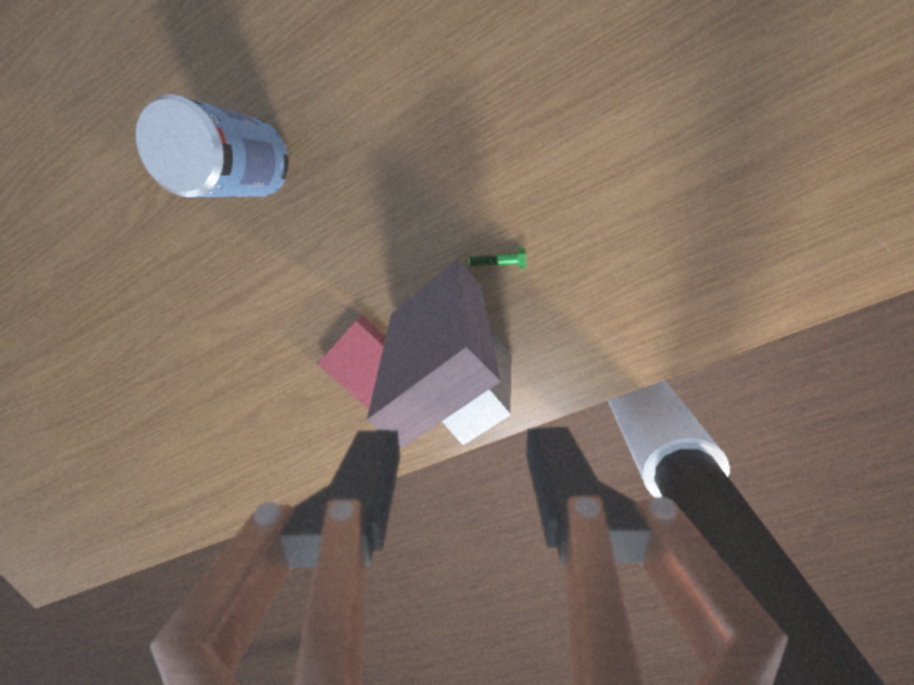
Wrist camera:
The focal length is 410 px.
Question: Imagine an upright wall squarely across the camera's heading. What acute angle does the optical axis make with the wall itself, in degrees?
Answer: About 21 deg.

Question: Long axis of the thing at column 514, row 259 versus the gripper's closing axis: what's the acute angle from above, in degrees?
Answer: About 3 deg.

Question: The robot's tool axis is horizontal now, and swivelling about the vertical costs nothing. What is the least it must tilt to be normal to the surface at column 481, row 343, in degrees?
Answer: About 0 deg.

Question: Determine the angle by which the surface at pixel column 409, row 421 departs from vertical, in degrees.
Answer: About 75 deg.

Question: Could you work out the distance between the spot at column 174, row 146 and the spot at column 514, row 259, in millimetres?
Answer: About 301 millimetres.

